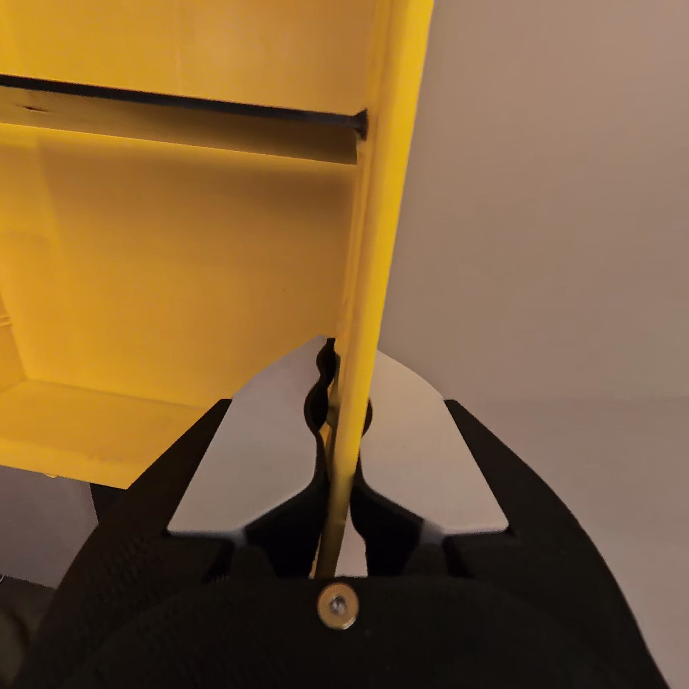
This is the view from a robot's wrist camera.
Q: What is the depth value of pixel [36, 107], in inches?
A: 5.0 in.
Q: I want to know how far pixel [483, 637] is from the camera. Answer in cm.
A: 4.5 cm.
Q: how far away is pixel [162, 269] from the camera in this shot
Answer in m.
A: 0.169 m.
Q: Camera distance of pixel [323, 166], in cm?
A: 14.5 cm.
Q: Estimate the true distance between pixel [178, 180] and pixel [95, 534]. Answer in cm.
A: 14.3 cm.
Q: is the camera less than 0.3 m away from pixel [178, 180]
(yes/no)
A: Yes.
